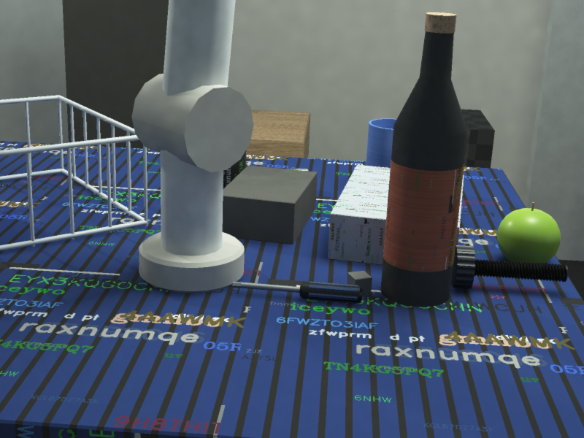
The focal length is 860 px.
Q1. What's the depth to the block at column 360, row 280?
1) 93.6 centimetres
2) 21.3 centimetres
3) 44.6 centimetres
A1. 1

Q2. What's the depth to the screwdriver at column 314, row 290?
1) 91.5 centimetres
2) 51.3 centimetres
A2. 1

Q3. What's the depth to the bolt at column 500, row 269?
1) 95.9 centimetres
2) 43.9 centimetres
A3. 1

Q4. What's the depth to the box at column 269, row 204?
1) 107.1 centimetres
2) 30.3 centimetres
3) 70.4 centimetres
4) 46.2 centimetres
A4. 1

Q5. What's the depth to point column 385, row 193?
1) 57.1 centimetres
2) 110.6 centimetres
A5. 2

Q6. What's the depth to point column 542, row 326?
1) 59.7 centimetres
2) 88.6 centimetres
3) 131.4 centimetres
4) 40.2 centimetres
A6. 2

